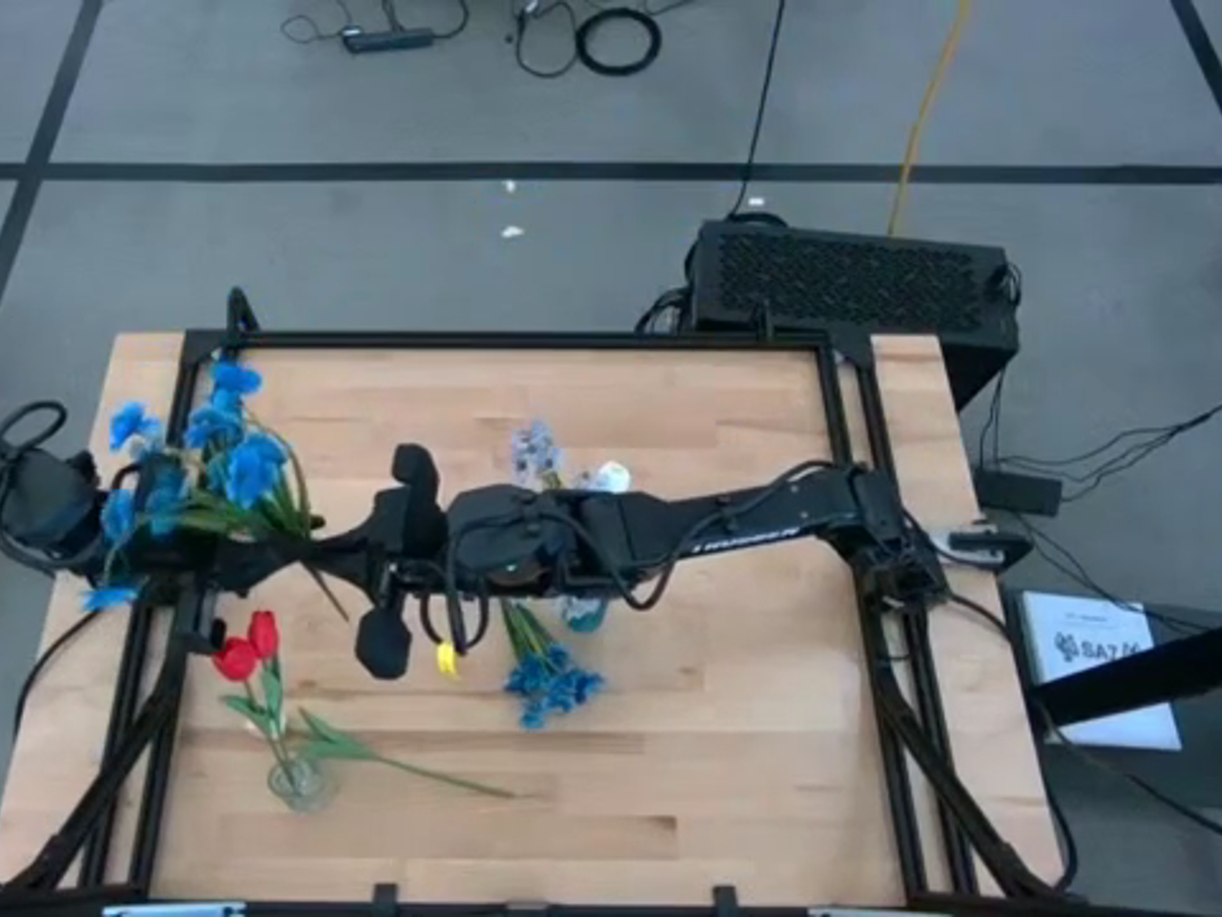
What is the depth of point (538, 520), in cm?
54.5
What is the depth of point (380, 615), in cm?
59.6
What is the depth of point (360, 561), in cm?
63.0
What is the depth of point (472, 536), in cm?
54.5
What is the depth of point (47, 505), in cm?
56.0
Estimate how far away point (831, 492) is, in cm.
63.6
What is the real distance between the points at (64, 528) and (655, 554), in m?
0.431
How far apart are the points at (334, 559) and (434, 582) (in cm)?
8.6
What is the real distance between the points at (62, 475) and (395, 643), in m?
0.264
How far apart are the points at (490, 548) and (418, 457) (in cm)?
15.8
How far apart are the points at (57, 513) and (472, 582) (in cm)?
29.9
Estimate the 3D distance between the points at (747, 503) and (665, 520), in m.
0.068
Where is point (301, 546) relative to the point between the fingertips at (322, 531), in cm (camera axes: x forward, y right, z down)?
-1.2, -1.3, 1.1
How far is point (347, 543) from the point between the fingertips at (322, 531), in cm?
2.6
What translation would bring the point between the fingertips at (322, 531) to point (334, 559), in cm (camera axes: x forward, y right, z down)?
1.0, 0.8, 2.3
